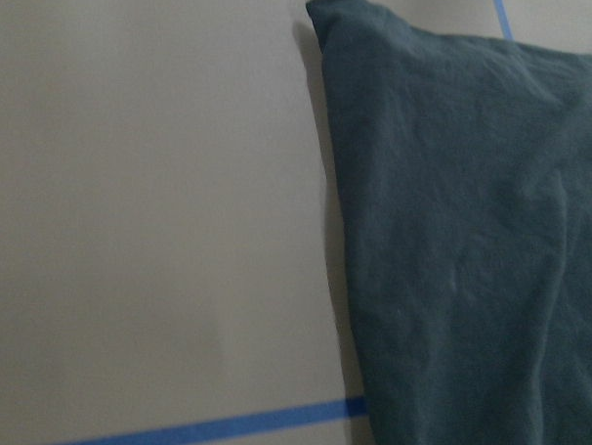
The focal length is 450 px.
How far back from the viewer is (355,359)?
24.8 centimetres

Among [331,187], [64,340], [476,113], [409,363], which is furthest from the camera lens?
[476,113]

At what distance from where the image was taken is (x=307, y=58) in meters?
0.30

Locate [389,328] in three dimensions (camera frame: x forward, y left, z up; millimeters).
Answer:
(253, -52, -59)

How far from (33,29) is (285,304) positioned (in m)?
0.20

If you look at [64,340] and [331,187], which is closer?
[64,340]

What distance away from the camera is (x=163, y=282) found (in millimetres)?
227

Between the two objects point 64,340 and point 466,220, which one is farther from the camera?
point 466,220

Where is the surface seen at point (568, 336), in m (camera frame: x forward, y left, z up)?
(0.296, -0.178, -0.075)

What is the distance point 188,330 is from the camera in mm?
225

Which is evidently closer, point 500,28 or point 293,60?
point 293,60

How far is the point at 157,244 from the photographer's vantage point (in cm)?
23.2

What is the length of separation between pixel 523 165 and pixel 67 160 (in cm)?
29.3

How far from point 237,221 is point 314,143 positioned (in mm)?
73

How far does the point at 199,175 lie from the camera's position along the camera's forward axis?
25.1 centimetres

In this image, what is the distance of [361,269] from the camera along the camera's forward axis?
262 mm

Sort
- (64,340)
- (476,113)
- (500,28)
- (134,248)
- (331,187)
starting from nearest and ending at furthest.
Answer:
(64,340) → (134,248) → (331,187) → (476,113) → (500,28)

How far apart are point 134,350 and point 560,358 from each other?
257 millimetres

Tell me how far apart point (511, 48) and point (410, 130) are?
0.494 ft

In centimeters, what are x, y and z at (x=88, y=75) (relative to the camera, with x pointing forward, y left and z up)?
(24.9, 11.3, 8.0)

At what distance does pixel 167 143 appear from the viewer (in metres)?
0.25

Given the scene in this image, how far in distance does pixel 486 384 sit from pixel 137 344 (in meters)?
0.20

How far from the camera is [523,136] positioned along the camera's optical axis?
335 millimetres
